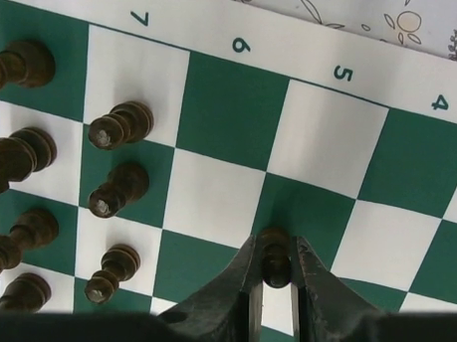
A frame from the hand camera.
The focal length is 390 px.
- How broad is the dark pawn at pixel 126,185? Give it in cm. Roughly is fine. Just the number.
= 1
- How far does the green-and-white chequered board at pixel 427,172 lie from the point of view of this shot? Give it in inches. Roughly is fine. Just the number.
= 6
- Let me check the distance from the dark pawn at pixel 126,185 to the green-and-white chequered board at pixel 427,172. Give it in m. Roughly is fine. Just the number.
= 0.11
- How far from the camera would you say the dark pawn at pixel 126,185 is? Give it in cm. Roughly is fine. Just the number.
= 15
